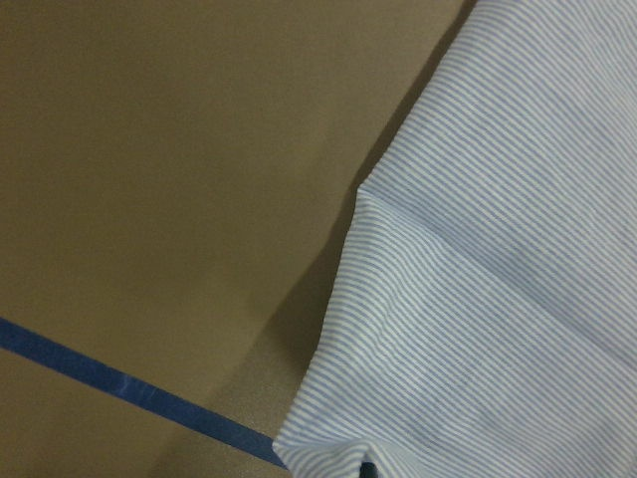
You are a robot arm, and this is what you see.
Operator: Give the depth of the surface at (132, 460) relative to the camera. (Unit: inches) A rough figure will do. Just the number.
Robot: 7
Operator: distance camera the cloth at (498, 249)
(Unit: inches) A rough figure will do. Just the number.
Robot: 7
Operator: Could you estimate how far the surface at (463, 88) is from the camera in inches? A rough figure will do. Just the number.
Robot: 7
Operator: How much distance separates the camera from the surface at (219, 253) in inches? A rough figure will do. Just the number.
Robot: 7
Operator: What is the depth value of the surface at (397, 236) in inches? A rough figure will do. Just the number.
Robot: 7
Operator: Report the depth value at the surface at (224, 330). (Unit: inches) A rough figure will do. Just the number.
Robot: 7
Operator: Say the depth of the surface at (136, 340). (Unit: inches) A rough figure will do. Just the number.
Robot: 7
